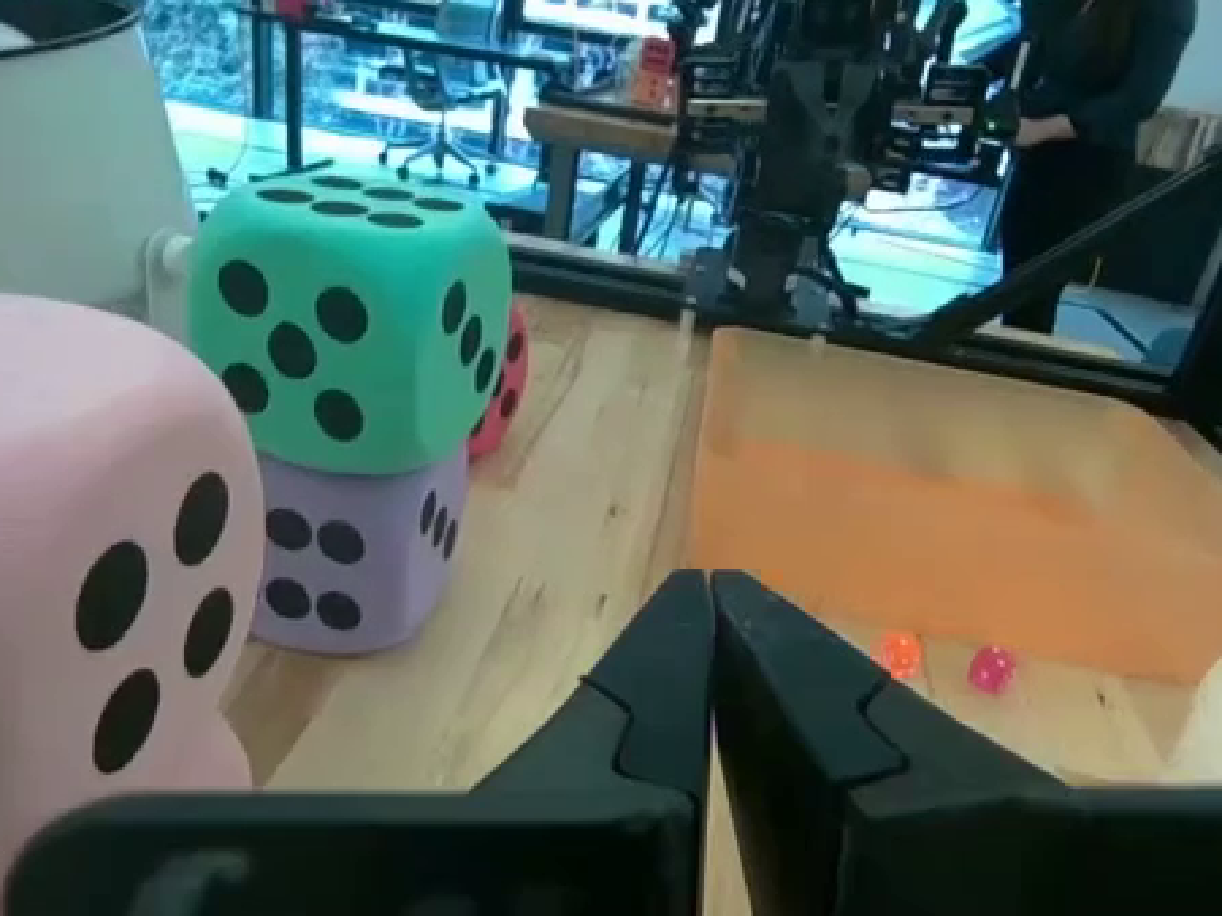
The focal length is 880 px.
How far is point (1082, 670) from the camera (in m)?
0.38
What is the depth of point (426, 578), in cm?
33.2
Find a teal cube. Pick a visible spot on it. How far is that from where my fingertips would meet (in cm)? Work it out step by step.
Where the fingertips would meet: at (718, 591), depth: about 11.0 cm
Teal cube: at (350, 266), depth: about 24.9 cm
Ahead = object depth - fingertip depth = 24.9 - 11.0 = 13.9 cm
Right of the fingertips: about -9.1 cm
Down from the fingertips: about -6.8 cm
Straight-line distance = sqrt(ahead^2 + right^2 + down^2) = sqrt(13.9^2 + (-9.1)^2 + (-6.8)^2) = 18.0 cm
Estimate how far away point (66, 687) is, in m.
0.13
